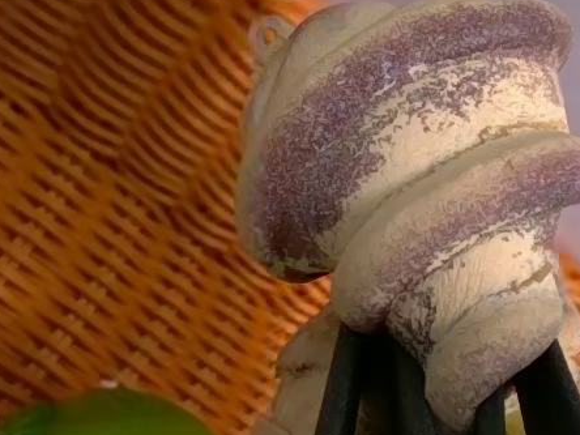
(1) Is the spot at pixel (x=86, y=37) farther from the camera than the spot at pixel (x=519, y=205)? (yes/no)
Solution: yes
(2) Give me the depth of the spot at pixel (x=75, y=56). Give it in millimeters.
Solution: The spot at pixel (x=75, y=56) has a depth from the camera of 240 mm.
(3) How far apart, point to point, are the spot at pixel (x=86, y=37) and the spot at pixel (x=519, y=205)? Give it in millimeters.
Solution: The distance separating the spot at pixel (x=86, y=37) and the spot at pixel (x=519, y=205) is roughly 162 mm.
(4) what is distance between the spot at pixel (x=71, y=295) and the spot at pixel (x=55, y=218)
Give it in millimeters.
Solution: As the crow flies, the spot at pixel (x=71, y=295) to the spot at pixel (x=55, y=218) is 23 mm.
(5) What depth does the camera see the spot at pixel (x=3, y=376) at? Give it in millimeters.
Solution: Relative to the camera, the spot at pixel (x=3, y=376) sits at a depth of 231 mm.
(6) Straight-line distance, the spot at pixel (x=3, y=376) to the spot at pixel (x=24, y=422)? Give it in millimeters.
Solution: The vector from the spot at pixel (x=3, y=376) to the spot at pixel (x=24, y=422) has a length of 42 mm.
